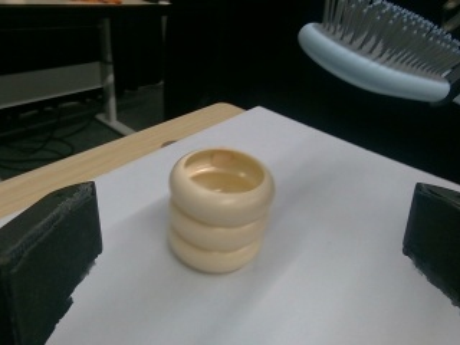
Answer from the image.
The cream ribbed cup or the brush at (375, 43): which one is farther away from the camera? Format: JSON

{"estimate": "cream ribbed cup"}

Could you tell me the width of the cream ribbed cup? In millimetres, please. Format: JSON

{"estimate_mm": 93}

